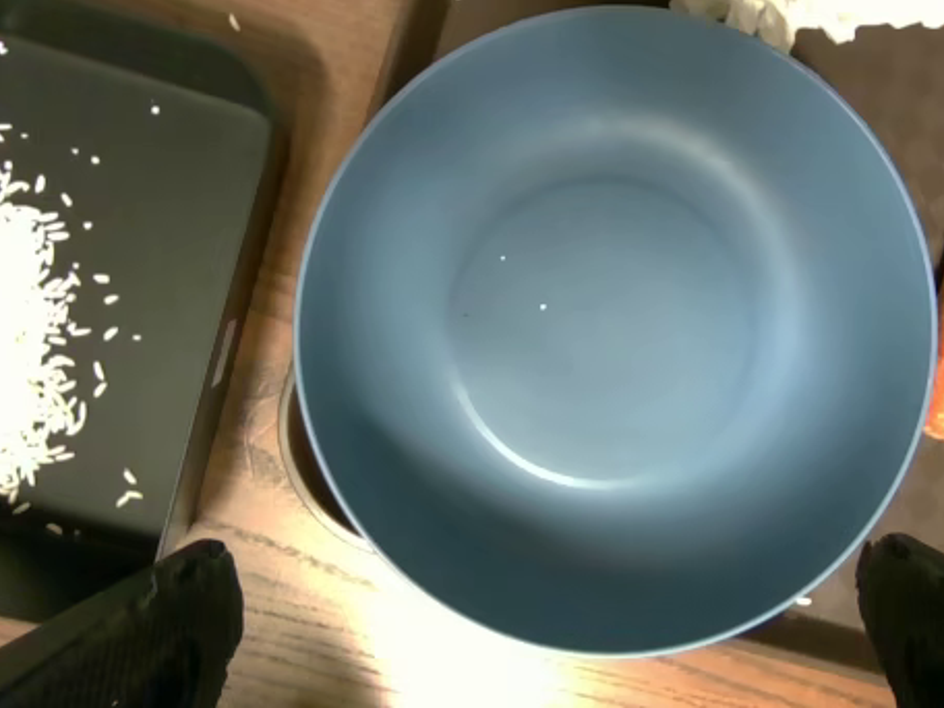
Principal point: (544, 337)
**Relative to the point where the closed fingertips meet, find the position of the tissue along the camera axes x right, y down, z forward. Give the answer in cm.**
(8.1, -15.2, 14.0)

